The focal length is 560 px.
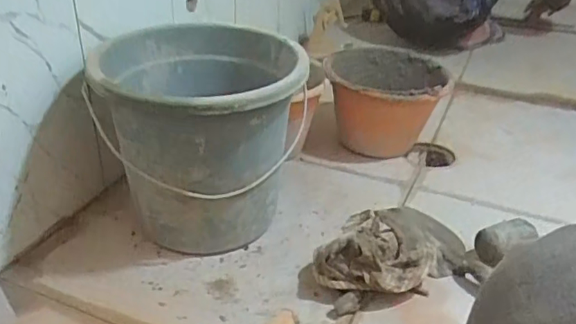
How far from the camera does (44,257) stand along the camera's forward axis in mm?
872

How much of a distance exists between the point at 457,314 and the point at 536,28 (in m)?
1.300

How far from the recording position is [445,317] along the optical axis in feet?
2.539

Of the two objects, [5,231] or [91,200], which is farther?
[91,200]

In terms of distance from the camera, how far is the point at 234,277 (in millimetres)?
821

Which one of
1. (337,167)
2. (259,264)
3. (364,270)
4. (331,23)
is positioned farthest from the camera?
(331,23)

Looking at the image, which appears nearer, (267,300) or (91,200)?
(267,300)

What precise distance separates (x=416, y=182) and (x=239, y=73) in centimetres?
39.5

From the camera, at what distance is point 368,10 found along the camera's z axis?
1.760 meters

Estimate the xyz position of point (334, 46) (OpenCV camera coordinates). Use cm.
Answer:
(14.5, -36.4, 175.4)

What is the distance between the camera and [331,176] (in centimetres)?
104.9

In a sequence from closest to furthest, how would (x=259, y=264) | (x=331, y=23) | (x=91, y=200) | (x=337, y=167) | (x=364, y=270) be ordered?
1. (x=364, y=270)
2. (x=259, y=264)
3. (x=91, y=200)
4. (x=337, y=167)
5. (x=331, y=23)

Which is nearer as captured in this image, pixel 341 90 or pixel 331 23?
pixel 341 90

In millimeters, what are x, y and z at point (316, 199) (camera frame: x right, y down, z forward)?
(51, 67, 990)

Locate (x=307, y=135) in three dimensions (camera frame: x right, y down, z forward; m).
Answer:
(0.038, -0.051, 1.072)

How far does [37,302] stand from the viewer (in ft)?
2.510

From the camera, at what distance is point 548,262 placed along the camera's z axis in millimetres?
235

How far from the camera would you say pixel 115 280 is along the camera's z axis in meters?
0.816

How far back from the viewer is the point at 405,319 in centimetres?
76.5

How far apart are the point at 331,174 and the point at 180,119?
0.426m

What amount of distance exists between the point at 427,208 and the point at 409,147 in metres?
0.219

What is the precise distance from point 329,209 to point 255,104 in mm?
332

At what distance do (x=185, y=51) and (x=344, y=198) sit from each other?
38.1 cm
